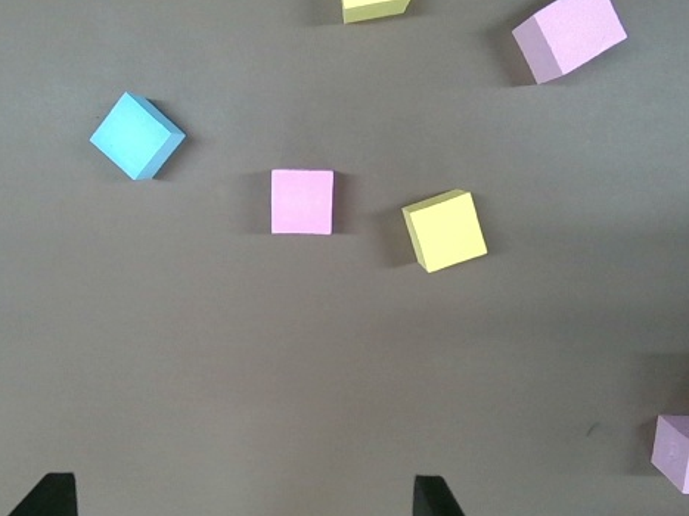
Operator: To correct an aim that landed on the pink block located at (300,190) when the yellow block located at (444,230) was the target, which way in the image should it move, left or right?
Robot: right
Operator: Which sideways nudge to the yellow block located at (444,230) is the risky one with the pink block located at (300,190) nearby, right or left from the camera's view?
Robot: left
